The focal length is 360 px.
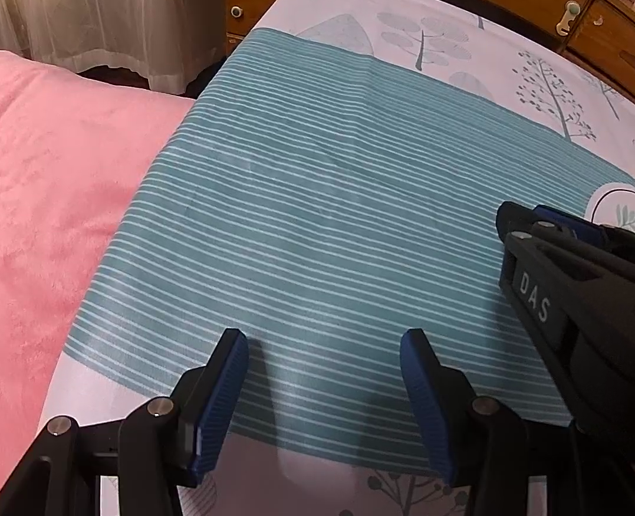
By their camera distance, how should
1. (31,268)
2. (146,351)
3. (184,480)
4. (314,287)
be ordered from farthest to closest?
(31,268)
(314,287)
(146,351)
(184,480)

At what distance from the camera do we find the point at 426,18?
25.9cm

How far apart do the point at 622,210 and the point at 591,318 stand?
0.23m

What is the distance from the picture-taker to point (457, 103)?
0.21 metres

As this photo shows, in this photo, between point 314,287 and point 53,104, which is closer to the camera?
point 314,287

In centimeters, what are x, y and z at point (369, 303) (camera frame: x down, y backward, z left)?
(1.8, -14.3, -2.1)

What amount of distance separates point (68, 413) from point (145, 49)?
107.7 cm

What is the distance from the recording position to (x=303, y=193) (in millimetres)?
162

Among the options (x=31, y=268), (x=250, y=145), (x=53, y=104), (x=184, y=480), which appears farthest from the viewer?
(x=53, y=104)

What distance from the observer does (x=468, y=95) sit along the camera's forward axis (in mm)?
214

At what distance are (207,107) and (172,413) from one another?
0.515 feet

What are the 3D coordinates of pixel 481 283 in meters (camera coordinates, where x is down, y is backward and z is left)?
(0.012, -0.154, -0.075)

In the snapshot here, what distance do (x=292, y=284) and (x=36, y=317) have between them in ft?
0.79

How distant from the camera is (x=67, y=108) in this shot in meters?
0.33

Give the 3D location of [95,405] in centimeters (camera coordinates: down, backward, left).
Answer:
(5.7, -11.0, 8.4)

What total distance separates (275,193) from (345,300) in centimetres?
5.7

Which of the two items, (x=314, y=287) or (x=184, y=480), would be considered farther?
(x=314, y=287)

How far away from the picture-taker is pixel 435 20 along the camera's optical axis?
26.1cm

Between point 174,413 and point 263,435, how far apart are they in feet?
0.17

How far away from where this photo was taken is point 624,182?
0.21m

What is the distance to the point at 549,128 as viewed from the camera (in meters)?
0.22

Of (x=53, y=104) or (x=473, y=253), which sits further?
(x=53, y=104)

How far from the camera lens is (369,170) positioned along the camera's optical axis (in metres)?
0.17
